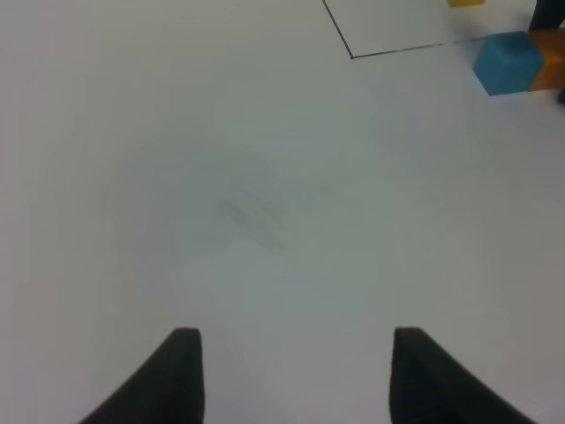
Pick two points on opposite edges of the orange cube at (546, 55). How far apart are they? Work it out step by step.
Real size: about 5.3 cm
Edge pixels: (546, 30), (547, 88)
Size in the image = sqrt((547 - 546)^2 + (88 - 30)^2) = 58 px
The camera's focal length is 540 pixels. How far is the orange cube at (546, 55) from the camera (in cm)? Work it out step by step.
Depth = focal length * real size / size in the image = 540 * 5.3 / 58 = 49.3 cm
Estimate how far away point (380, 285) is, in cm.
39.3
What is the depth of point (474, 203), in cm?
43.5
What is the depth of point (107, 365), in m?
0.356
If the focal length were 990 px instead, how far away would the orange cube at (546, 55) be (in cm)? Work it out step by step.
Depth = focal length * real size / size in the image = 990 * 5.3 / 58 = 90.5 cm
